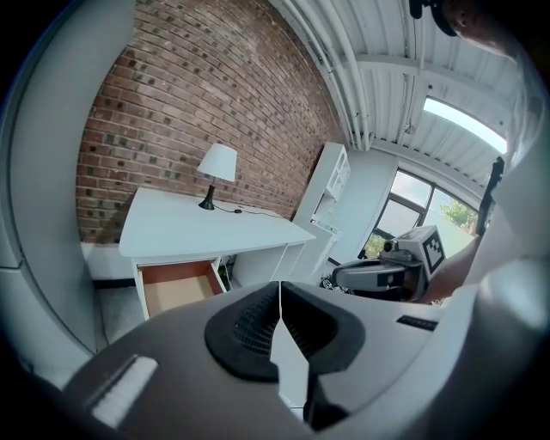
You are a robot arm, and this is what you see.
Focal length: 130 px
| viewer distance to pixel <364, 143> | 2115 millimetres |
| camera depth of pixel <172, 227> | 400 millimetres |
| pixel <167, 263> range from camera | 361 millimetres |
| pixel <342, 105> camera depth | 1444 millimetres |
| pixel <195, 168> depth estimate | 750 millimetres |
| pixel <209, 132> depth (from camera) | 704 millimetres |
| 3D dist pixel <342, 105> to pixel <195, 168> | 2142 millimetres |
